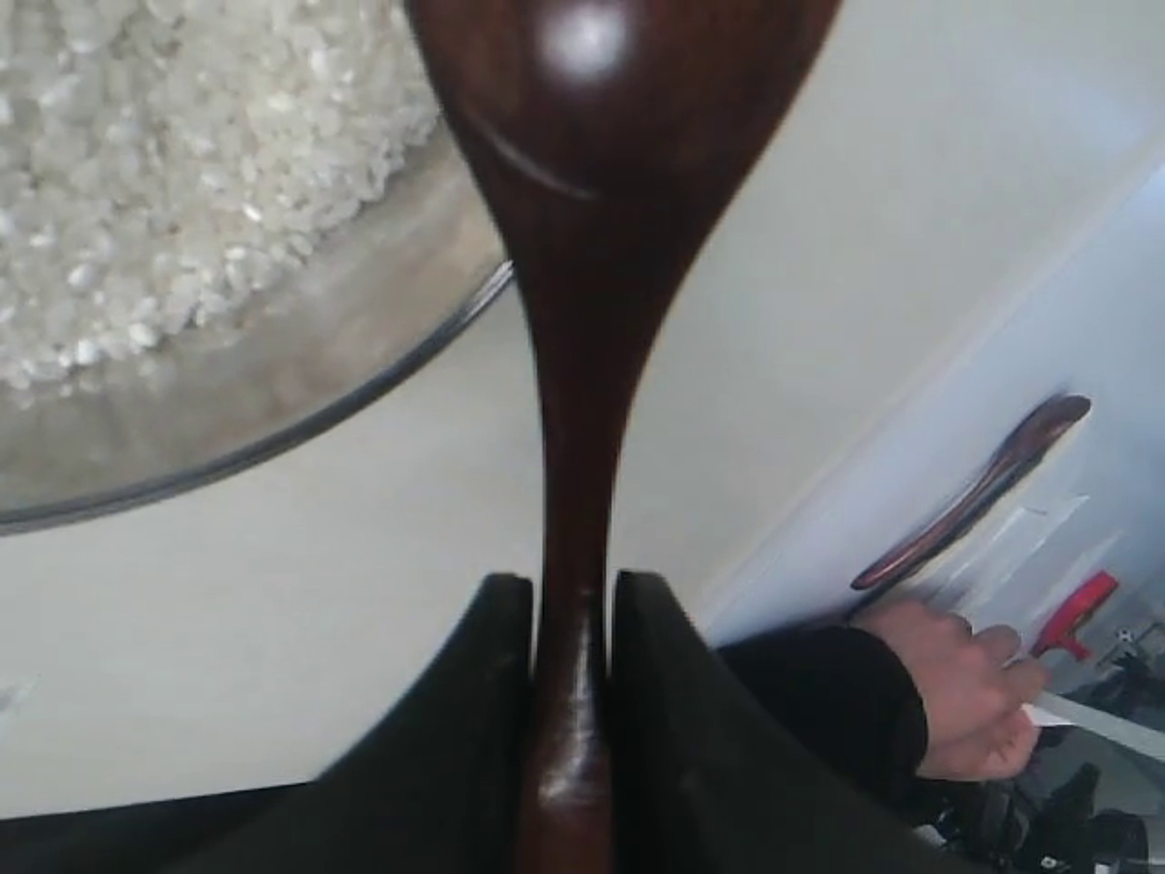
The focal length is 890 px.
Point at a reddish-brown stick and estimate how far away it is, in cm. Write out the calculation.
Position in the image: (974, 492)
Opposite edges: (874, 591), (1079, 396)
Size in pixels = √((1079 − 874)² + (591 − 396)²) = 283 px
True size ≈ 17.1 cm
Distance = focal length × true size / size in pixels = 890 × 17.1 / 283 = 53.8 cm
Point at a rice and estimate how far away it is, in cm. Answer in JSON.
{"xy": [164, 164], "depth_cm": 12.3}
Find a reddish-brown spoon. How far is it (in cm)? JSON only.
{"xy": [601, 219], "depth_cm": 7.9}
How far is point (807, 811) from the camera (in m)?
0.068
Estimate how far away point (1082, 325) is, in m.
0.497
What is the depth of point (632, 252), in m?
0.081
